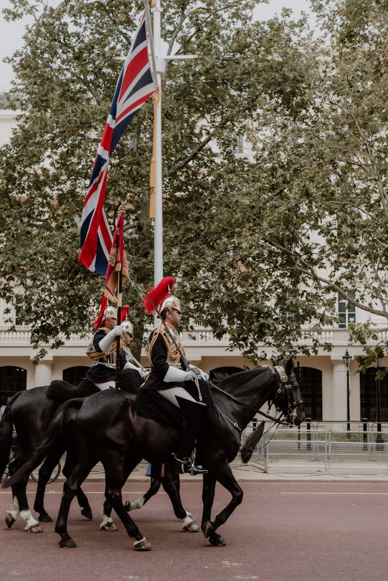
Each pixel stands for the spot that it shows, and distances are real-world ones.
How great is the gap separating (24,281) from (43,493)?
42.5ft

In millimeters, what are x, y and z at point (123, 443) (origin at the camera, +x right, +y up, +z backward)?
(-804, -1759, -9078)

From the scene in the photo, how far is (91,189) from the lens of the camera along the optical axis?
1399 cm

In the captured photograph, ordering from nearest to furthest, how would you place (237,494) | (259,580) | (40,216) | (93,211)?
1. (259,580)
2. (237,494)
3. (93,211)
4. (40,216)

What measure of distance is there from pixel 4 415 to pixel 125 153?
13.1 metres

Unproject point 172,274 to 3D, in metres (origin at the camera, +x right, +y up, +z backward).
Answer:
(-0.59, 0.43, -21.89)

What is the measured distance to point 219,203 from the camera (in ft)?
71.7

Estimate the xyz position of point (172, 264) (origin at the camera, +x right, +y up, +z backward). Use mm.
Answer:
(-573, 696, -21301)

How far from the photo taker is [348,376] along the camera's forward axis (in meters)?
38.3

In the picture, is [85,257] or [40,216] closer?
[85,257]

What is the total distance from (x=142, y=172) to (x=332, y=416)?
2414 centimetres

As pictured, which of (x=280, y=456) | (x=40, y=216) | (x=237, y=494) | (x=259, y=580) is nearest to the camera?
(x=259, y=580)

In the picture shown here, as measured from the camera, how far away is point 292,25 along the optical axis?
78.8 feet

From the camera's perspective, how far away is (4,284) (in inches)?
939

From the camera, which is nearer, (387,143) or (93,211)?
(93,211)

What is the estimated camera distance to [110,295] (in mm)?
10903

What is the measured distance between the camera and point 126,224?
77.7 ft

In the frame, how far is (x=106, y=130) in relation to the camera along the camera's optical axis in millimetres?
14338

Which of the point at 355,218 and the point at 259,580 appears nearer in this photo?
the point at 259,580

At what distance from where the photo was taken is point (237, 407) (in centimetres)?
1000

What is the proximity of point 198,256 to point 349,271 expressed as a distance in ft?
14.7

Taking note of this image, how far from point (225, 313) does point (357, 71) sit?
7663 millimetres

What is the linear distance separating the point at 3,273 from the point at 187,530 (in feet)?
45.5
